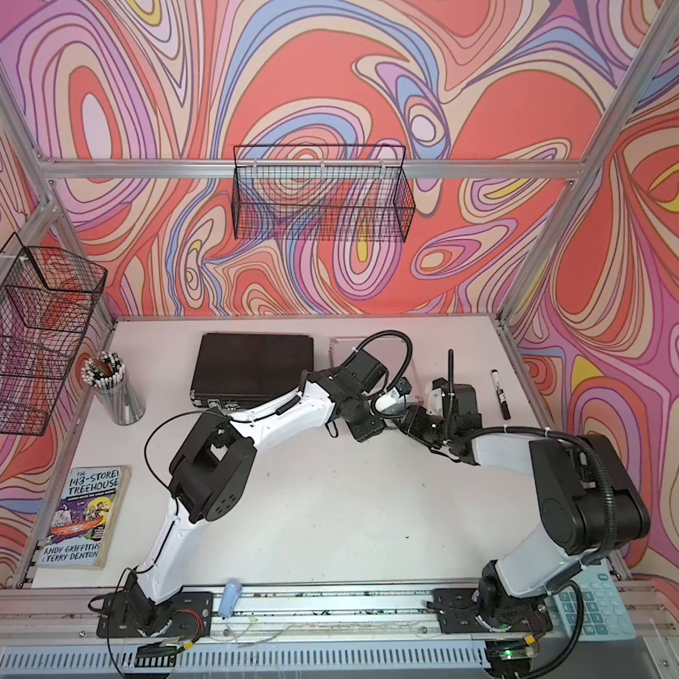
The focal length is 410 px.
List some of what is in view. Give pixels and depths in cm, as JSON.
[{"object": "small blue cylinder", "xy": [231, 591], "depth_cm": 74.1}, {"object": "treehouse children's book", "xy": [89, 511], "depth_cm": 83.9}, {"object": "clear plastic pencil jar", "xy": [104, 370], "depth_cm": 91.1}, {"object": "aluminium base rail", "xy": [458, 623], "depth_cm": 73.8}]
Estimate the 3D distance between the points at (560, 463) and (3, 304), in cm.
91.4
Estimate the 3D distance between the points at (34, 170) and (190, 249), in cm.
36.9
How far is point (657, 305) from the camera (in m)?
0.744
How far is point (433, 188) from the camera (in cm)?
97.6
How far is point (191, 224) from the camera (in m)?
1.034
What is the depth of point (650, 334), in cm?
75.7
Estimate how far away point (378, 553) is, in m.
0.817
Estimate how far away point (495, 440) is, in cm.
65.0
